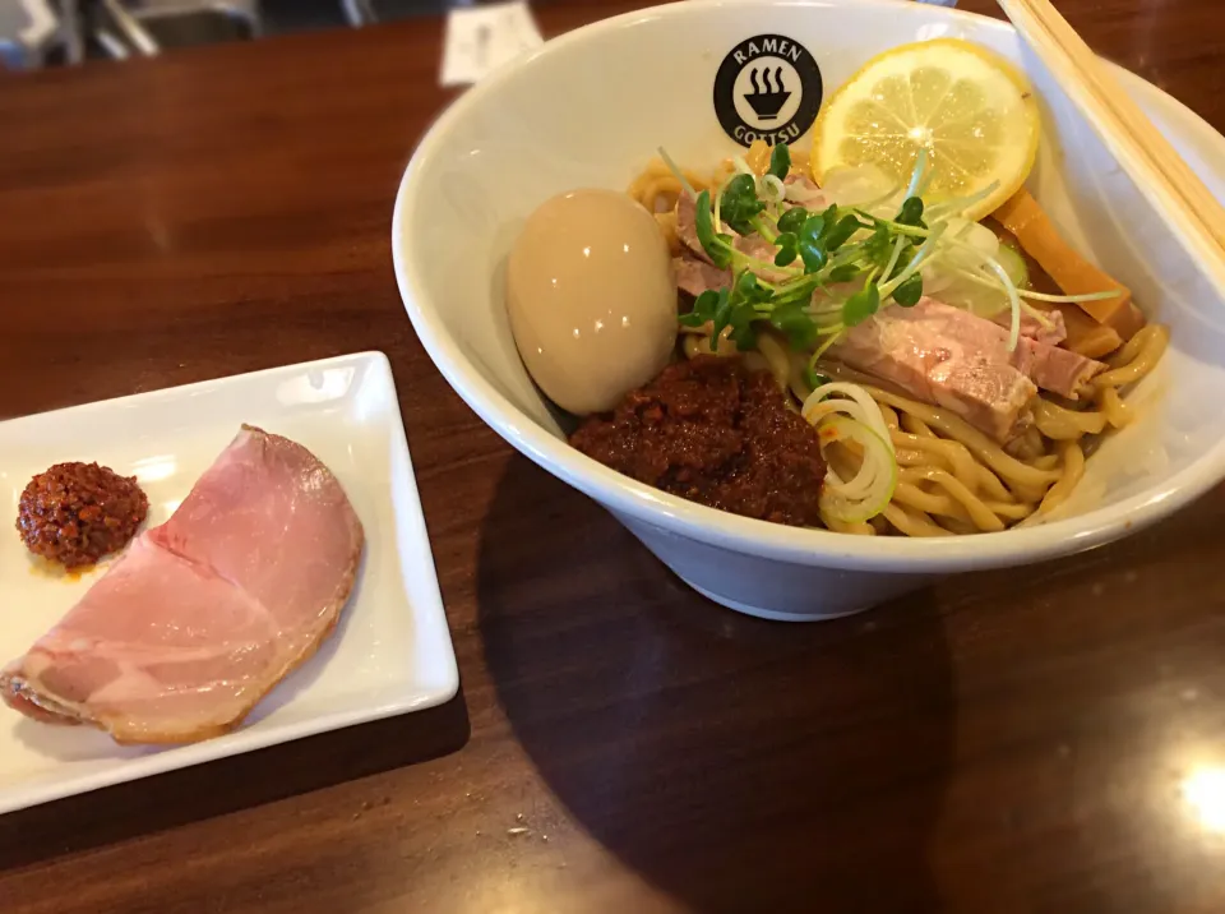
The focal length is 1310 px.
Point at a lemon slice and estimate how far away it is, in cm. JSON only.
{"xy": [935, 120], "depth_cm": 33.3}
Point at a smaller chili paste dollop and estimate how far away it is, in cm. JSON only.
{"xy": [79, 513], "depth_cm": 35.3}
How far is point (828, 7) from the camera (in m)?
0.339
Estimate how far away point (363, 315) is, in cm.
40.9
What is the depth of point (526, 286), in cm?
30.6
